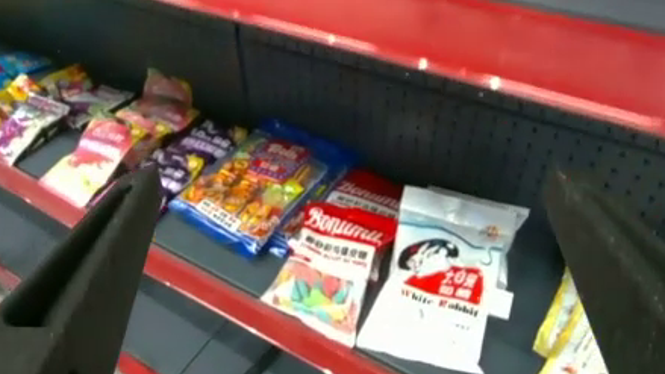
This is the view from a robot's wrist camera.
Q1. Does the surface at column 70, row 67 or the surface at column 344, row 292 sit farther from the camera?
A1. The surface at column 70, row 67

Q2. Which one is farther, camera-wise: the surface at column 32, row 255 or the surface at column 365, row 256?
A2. The surface at column 32, row 255

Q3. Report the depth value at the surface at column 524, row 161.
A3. 0.67m

